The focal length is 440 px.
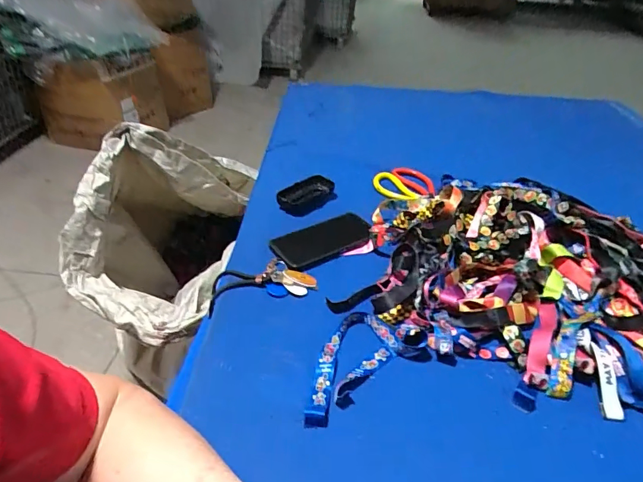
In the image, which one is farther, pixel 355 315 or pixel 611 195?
pixel 611 195

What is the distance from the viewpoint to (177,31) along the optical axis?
7.896 feet

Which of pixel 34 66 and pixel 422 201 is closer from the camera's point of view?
pixel 422 201

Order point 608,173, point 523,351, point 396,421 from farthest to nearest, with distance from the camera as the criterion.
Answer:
point 608,173 > point 523,351 > point 396,421

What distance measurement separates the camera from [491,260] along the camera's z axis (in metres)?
0.615

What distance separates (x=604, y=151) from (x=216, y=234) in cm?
121.2

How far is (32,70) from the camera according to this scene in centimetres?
215.3

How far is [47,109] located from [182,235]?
1.407m

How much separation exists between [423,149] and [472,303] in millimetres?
1022

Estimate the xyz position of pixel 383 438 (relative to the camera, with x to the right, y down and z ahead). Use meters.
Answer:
(0.064, 0.203, 0.449)

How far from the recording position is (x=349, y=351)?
1.670 ft

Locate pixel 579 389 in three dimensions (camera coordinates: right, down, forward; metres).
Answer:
(0.285, 0.165, 0.484)

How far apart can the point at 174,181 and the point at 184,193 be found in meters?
0.050

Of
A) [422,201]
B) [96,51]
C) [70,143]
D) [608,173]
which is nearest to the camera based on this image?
[422,201]

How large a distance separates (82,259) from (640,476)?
0.939m

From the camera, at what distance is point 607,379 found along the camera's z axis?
0.473 metres

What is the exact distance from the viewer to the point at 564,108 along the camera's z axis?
127.0 cm

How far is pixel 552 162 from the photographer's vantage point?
1.400m

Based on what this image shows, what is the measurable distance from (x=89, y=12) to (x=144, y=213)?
1542 millimetres

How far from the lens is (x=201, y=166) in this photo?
0.994m

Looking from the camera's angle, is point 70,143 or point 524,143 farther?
point 70,143

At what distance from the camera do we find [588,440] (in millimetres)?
441

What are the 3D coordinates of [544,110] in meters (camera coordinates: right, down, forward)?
(0.657, -0.386, 1.289)
